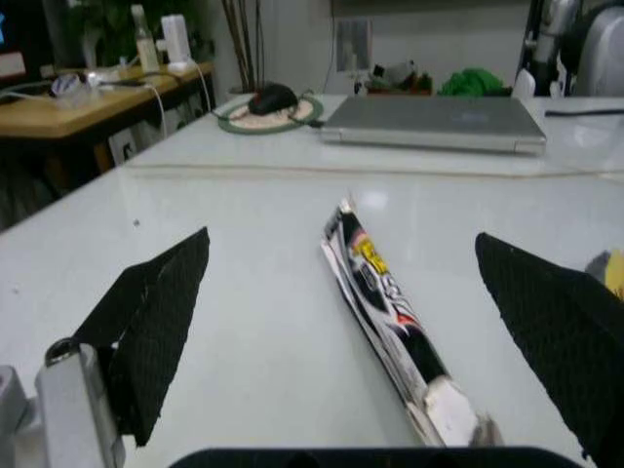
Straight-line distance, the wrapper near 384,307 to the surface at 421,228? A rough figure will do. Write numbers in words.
Thirteen centimetres
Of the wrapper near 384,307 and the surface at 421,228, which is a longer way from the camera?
The surface at 421,228
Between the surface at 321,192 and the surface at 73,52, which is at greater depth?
The surface at 73,52
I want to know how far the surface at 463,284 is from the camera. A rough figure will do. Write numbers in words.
Twenty-five centimetres
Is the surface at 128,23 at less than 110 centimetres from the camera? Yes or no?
No
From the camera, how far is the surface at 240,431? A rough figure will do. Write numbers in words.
Eighteen centimetres
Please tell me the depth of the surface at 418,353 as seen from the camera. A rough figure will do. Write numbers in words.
Seventeen centimetres
